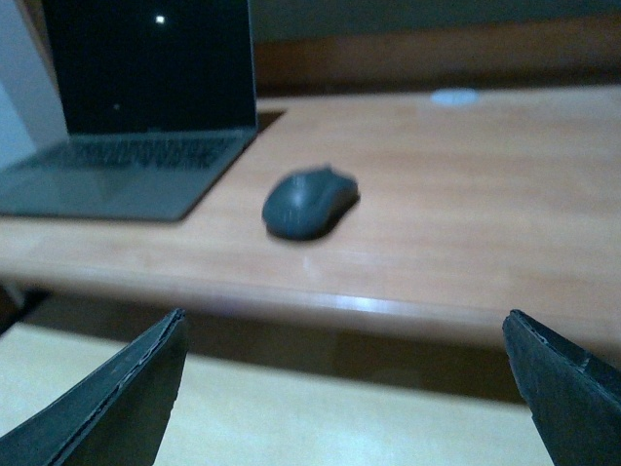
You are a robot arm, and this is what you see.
> I need the actual distance from pixel (244, 263) to the mouse seen at (308, 203), not the on-screen one. In meters, please.
0.066 m
> Looking at this photo, is pixel (239, 222) or the mouse seen at (308, 203) farther from where the picture was taken?
Pixel (239, 222)
> How far is pixel (244, 263) from me, looking through this camera? In meters, please.
0.292 m
> From where this photo was taken, how far away is pixel (323, 399)? In meters, please.
0.272 m
